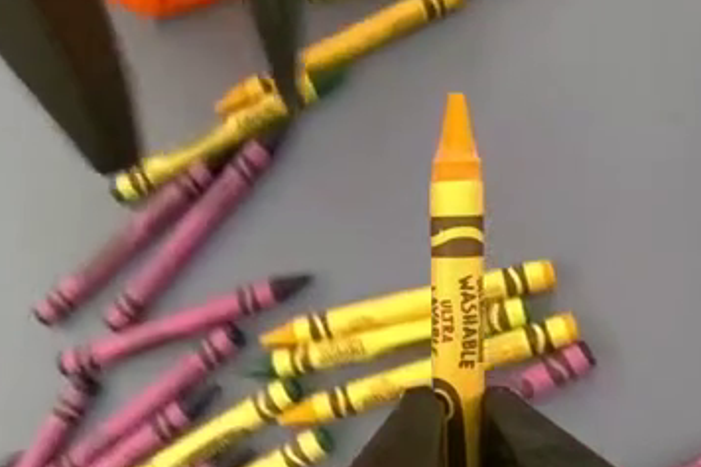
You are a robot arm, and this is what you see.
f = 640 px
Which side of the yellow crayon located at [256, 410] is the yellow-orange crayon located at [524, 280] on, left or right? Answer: Right
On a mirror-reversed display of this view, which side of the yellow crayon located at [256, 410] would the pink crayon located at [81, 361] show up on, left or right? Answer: Right
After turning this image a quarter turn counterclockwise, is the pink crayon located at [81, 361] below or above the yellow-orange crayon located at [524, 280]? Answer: Below
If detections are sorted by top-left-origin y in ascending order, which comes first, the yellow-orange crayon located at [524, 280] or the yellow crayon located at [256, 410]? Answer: The yellow-orange crayon
